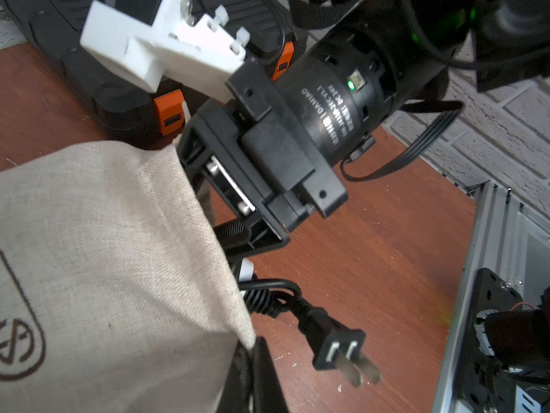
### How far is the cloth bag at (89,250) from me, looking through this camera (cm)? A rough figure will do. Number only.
11

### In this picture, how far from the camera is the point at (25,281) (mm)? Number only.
115

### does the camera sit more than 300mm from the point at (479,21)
No.

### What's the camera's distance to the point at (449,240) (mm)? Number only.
421

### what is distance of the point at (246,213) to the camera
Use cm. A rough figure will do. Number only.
11

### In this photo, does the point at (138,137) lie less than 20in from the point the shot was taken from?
Yes.

